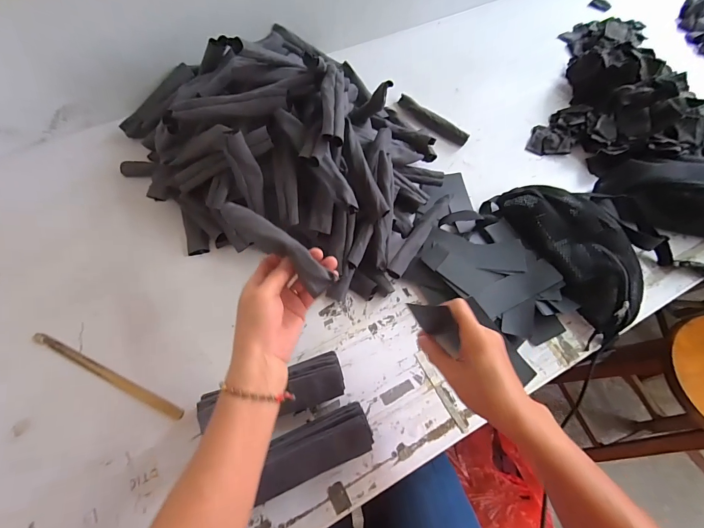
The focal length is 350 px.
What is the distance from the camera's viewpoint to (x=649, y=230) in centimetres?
58.8

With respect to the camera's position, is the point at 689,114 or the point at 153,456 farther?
the point at 689,114

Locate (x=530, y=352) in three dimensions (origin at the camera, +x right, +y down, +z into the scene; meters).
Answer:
(0.277, 0.138, 0.538)

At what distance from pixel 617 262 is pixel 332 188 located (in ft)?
1.435

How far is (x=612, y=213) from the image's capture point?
0.602 meters

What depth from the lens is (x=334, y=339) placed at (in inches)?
21.45

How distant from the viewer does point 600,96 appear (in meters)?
0.735

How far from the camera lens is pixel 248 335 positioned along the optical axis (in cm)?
35.2

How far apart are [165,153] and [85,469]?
1.602ft

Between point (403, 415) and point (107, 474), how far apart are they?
0.402 meters

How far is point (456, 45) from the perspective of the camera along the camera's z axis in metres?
0.913

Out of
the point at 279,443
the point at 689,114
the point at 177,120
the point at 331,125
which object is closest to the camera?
the point at 279,443

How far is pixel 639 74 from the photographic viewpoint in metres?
0.698

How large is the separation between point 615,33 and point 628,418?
4.092ft

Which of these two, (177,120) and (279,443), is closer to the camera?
(279,443)

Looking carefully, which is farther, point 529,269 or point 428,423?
point 529,269

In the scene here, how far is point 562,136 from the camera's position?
726mm

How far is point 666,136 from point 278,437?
859 millimetres

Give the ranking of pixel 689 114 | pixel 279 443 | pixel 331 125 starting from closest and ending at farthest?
pixel 279 443 → pixel 331 125 → pixel 689 114

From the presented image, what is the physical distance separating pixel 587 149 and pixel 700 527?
4.587 ft

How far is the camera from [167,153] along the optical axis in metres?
0.607

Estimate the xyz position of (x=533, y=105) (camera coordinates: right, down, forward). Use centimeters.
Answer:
(41.4, -36.2, 79.4)

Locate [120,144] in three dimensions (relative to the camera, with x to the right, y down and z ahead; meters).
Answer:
(-0.469, -0.242, 0.708)
